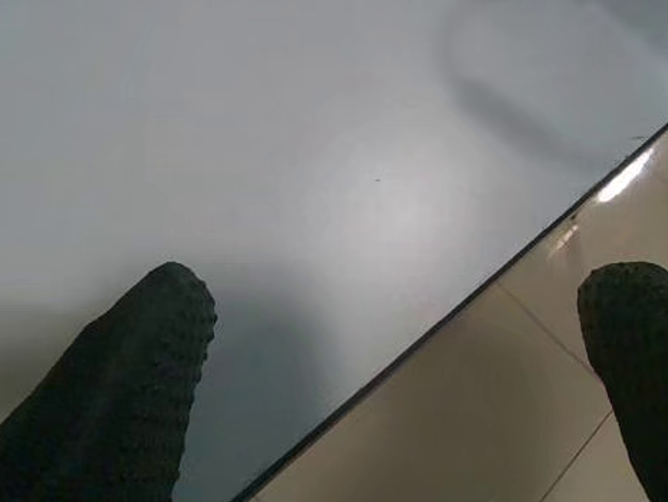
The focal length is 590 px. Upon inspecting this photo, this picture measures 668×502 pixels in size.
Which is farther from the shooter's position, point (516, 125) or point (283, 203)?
point (516, 125)

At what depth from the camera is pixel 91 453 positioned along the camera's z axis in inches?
2.40

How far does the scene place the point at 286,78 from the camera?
177 mm

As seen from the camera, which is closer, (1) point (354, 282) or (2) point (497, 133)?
(1) point (354, 282)

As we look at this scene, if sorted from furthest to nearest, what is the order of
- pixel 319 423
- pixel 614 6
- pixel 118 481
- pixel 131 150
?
pixel 614 6 → pixel 131 150 → pixel 319 423 → pixel 118 481

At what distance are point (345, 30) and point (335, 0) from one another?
15 millimetres

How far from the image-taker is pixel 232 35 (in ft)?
0.595

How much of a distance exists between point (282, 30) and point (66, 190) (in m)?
0.087

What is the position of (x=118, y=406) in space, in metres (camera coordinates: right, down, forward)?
(-0.024, 0.017, 0.066)

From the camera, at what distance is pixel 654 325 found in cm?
8.0

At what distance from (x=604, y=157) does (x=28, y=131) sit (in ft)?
0.568

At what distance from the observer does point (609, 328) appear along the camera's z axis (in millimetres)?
90

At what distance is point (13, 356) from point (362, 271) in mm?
80

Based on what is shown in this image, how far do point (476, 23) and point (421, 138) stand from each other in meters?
0.066

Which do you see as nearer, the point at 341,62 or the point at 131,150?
the point at 131,150

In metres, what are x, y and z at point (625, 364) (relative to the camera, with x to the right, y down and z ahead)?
(0.042, 0.017, 0.084)

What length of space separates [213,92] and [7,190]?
60 mm

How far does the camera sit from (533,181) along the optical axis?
0.589 ft

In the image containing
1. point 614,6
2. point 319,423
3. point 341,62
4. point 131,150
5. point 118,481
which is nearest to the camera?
point 118,481

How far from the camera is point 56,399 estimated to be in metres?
0.065

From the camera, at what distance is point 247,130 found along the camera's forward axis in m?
0.164

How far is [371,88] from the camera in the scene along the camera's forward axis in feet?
0.603

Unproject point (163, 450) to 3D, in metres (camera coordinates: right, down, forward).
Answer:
(-0.023, 0.026, 0.077)
